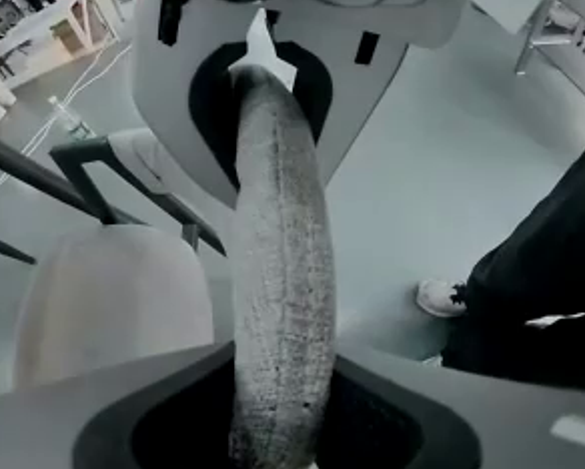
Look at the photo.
Input: How far is the spot at pixel (191, 143) from me, looking through this camera? In cm, please. No need to be exact.
Output: 11 cm
Input: How far is the spot at pixel (447, 33) from me, looking through this camera? In cm, please. No need to be exact.
Output: 8 cm
Input: How far is the spot at pixel (459, 145) from me, looking through this camera? In cm, please. No need to be exact.
Output: 107 cm
